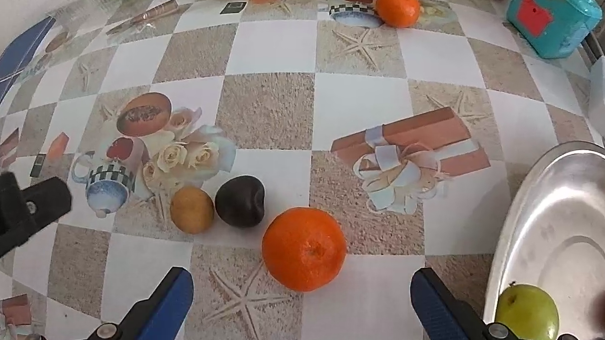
How far should the jaws open to grab the large orange @ (304, 248) (millimeters)? Roughly is fine.
Approximately 39 millimetres.
Which is at a greater distance from the camera, the dark plum @ (240, 201) or the small orange @ (397, 6)?
The more distant is the small orange.
Quick check: how far is the large orange @ (304, 248) from the green apple @ (527, 313) (millimeters)? Roughly is fine.
Around 117 millimetres, point to point.
What's the distance from my viewpoint to the small brown fruit @ (191, 210) (millimeters)? Roughly is fine.
I'd say 148 millimetres.
